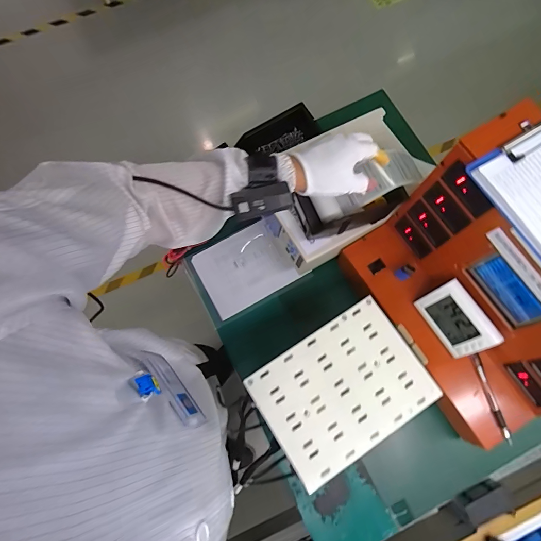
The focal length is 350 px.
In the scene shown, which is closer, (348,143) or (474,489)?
(348,143)

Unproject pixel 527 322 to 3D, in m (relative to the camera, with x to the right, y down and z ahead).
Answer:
(0.368, 0.074, 0.497)

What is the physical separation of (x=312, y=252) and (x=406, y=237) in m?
0.18

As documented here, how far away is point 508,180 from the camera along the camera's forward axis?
0.42 metres

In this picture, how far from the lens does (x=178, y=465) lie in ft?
0.96

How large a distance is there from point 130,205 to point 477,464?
70.0 cm

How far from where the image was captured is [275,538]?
2.919ft

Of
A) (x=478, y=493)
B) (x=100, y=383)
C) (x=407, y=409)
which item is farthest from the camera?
(x=478, y=493)

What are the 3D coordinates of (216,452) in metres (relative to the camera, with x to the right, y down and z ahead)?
(-0.059, 0.196, 0.374)

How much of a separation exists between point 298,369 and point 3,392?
0.39 m

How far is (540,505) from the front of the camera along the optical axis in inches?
23.03

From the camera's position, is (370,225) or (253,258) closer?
(370,225)

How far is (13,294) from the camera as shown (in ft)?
0.66

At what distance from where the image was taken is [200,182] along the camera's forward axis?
0.41 meters

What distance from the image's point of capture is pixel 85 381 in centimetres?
23.5

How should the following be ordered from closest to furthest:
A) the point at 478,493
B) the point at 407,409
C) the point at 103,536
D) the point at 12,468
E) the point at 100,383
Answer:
the point at 12,468 → the point at 103,536 → the point at 100,383 → the point at 407,409 → the point at 478,493

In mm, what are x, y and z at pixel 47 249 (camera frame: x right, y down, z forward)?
(-161, -15, 251)

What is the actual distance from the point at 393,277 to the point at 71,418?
1.784 ft

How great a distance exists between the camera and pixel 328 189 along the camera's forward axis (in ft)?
1.48

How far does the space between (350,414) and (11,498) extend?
0.42 metres

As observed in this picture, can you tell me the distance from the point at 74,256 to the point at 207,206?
17.6 centimetres

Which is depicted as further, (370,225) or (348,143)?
(370,225)

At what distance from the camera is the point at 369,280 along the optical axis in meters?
0.64
